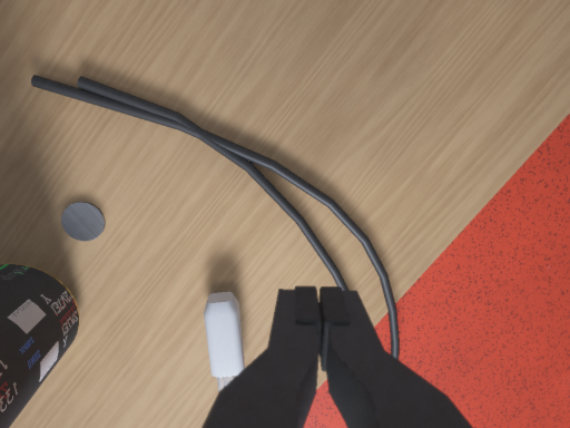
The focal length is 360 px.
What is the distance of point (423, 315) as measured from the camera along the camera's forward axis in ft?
0.66

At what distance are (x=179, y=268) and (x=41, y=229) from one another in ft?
0.21

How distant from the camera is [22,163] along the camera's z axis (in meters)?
0.16

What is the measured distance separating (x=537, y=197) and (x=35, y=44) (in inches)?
9.68

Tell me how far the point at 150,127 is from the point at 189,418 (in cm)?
15.7

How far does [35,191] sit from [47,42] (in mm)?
62

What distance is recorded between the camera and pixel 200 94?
0.515ft

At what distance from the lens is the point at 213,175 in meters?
0.17

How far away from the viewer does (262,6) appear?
15.1 centimetres

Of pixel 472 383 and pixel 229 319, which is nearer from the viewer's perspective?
pixel 229 319

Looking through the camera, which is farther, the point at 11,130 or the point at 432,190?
the point at 432,190

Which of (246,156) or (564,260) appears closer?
(246,156)

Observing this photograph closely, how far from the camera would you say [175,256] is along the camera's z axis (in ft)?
0.57

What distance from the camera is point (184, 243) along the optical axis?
17.3 centimetres

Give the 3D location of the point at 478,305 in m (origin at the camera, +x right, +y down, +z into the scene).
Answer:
(0.109, 0.052, 0.204)

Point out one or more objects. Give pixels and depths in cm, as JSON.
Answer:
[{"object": "coin", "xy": [82, 221], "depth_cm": 16.3}, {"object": "plug", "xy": [224, 337], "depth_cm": 17.3}]

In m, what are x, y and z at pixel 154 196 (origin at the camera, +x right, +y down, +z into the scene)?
(-0.060, -0.008, 0.166)

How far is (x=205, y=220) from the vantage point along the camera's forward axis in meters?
0.17
